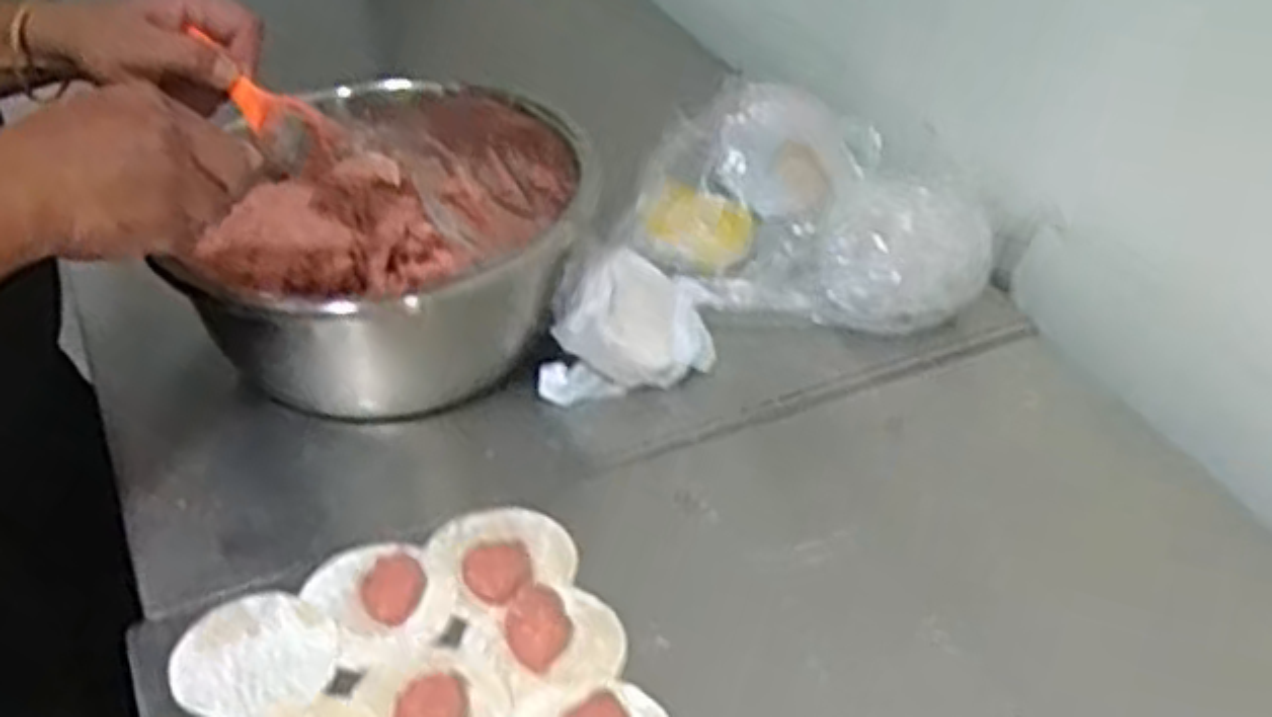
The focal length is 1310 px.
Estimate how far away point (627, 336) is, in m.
0.845
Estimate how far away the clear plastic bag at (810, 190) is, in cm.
95.0
